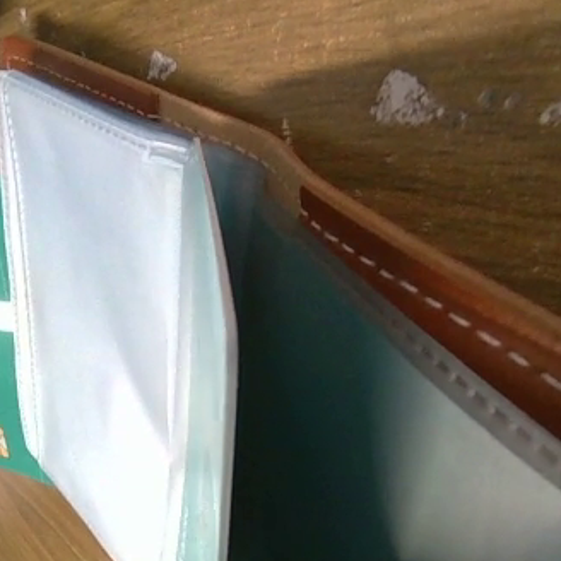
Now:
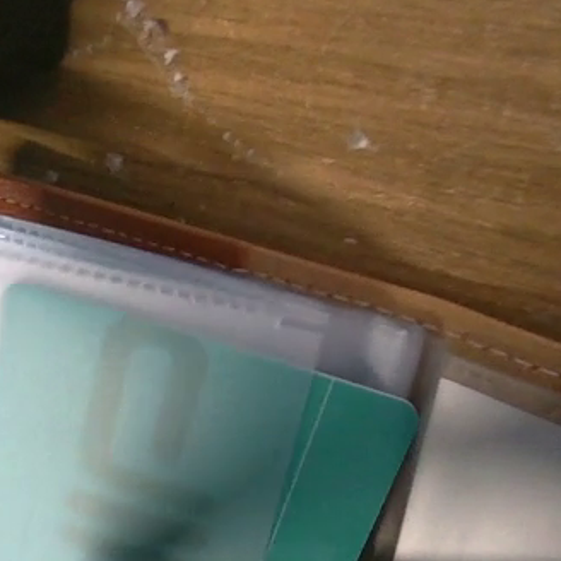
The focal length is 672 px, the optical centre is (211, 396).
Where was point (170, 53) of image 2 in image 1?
out of view
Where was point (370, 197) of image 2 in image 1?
out of view
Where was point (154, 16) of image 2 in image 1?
out of view
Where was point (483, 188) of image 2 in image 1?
out of view
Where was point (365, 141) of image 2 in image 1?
out of view
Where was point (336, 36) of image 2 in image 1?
out of view
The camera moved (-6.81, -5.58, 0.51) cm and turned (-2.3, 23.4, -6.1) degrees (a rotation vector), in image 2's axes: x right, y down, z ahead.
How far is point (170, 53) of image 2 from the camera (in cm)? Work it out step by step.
Match in image 1: out of view, so can't triangulate
Depth by eye ≈ 9.8 cm
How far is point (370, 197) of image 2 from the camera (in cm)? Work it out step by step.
Match in image 1: out of view, so can't triangulate
Depth by eye ≈ 8.5 cm
